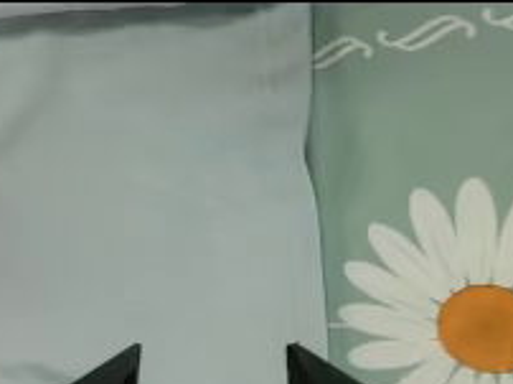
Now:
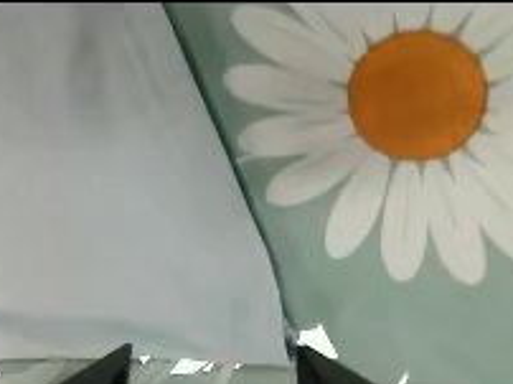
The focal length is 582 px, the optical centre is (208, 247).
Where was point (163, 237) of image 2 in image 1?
[233, 348]
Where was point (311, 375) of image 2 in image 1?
on the gripper
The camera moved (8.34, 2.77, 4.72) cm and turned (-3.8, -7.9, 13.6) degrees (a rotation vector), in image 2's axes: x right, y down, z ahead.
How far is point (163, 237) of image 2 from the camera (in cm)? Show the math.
Same point in image 1: (233, 348)
Lens distortion: small
Corrected for the turn = (233, 348) rotated by (3.8, 7.9, -13.6) degrees = (332, 292)
Shift in x = 332 - 163 = 169 px
Pixels from centre = 332 - 208 = 124 px
Depth = (focal length × move right - pixels from centre × move ahead) / shift = (582 × 8.34 - 124 × 4.72) / 169 = (4853.88 - 585.28) / 169 = 4268.6 / 169 = 25.3 cm
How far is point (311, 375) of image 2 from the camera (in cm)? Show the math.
Same point in image 1: it moves with the camera, so can't triangulate
Depth by eye ≈ 17.7 cm
